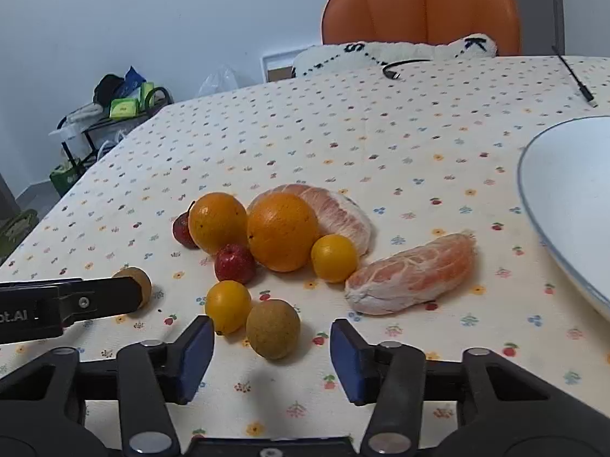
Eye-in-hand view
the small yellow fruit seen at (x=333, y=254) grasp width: 24 mm.
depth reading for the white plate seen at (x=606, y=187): 194 mm.
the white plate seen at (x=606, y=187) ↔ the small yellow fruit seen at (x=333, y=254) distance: 187 mm.
